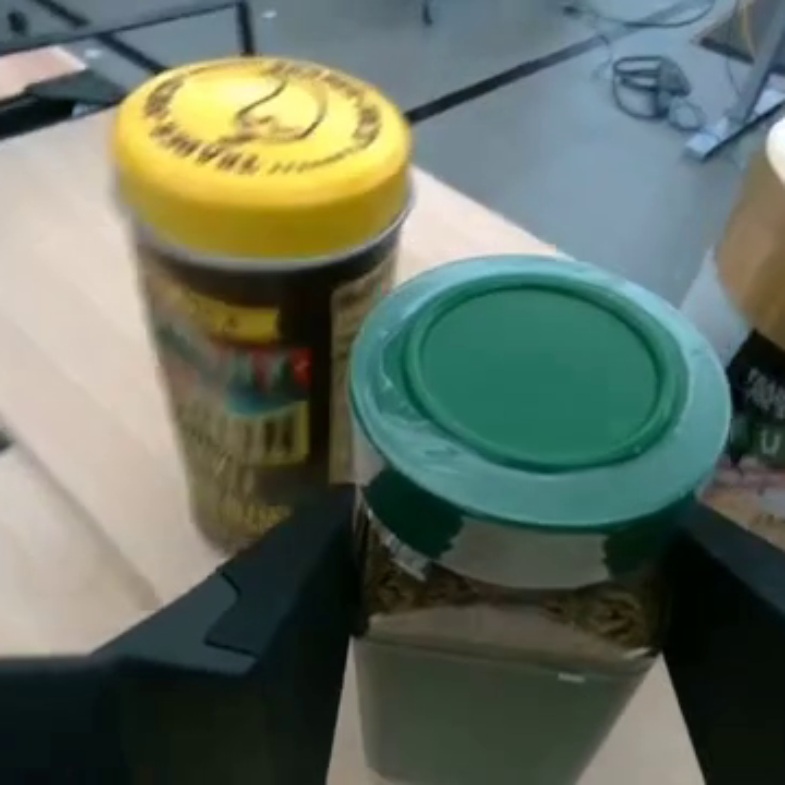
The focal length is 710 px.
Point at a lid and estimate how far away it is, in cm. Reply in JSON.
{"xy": [262, 142], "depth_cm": 10.8}
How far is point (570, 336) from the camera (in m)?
0.086
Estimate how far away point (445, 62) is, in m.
2.595
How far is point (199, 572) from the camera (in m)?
0.176
